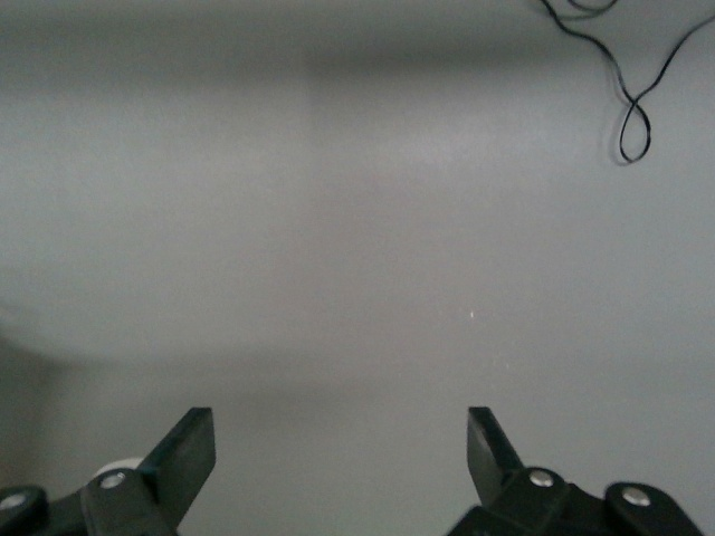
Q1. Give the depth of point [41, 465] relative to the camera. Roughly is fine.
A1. 61 cm.

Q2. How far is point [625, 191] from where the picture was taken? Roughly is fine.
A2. 55 cm.

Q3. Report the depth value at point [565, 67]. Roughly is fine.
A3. 53 cm.

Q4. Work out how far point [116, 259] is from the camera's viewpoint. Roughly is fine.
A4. 57 cm.

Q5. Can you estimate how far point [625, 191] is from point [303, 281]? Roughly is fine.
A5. 43 cm.

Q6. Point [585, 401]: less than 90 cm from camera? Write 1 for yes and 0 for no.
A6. 1

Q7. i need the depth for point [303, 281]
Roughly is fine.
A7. 57 cm.

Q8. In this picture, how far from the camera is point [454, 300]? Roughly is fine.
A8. 57 cm.

